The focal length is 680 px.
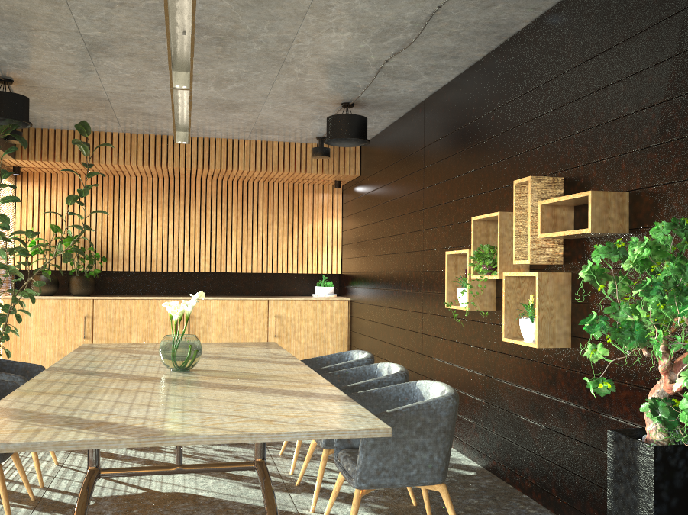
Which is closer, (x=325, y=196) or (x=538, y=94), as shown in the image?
(x=538, y=94)

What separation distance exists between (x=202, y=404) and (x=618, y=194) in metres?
2.58

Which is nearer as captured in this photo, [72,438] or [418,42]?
[72,438]

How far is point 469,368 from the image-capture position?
5.99m

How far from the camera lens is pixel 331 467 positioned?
221 inches

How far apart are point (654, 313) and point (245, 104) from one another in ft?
18.0

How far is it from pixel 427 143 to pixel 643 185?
3531mm

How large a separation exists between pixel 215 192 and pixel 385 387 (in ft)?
22.2

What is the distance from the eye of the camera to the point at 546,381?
4720 mm

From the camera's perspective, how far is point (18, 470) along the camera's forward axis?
4602 millimetres

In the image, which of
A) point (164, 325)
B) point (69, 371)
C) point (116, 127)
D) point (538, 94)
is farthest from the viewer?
point (164, 325)

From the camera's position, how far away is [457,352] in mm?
6247

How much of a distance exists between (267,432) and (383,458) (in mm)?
1102

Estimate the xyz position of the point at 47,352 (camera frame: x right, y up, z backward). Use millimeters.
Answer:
(-4084, -1306, -9285)

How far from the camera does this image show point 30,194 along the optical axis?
985 centimetres

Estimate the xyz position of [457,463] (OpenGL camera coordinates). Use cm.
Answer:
(97, -177, -580)

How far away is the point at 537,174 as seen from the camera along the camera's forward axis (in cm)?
490

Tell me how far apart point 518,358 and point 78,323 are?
6.60 metres

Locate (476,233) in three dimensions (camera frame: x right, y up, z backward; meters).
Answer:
(1.05, 0.19, -5.40)

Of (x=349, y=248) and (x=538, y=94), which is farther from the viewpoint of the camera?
(x=349, y=248)

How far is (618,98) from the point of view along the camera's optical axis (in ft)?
13.1

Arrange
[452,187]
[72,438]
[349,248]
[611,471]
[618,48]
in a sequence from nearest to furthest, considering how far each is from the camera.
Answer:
[72,438] < [611,471] < [618,48] < [452,187] < [349,248]

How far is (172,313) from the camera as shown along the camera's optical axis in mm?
4608
